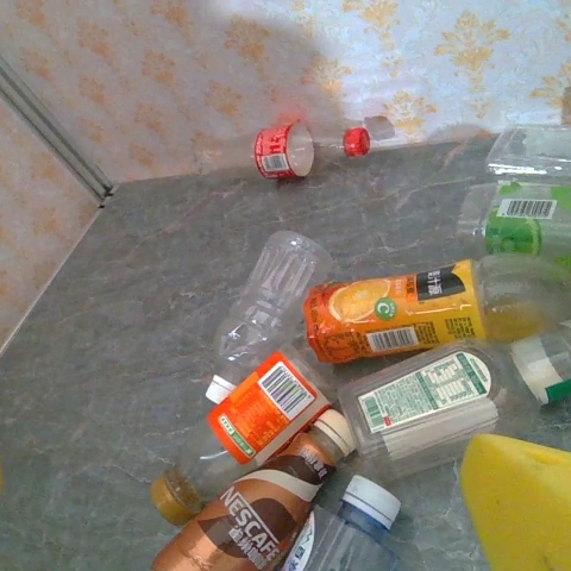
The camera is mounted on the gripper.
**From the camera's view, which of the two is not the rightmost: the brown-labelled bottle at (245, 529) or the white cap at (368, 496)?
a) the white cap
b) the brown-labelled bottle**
b

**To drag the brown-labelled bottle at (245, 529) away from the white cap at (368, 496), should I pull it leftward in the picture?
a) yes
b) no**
a

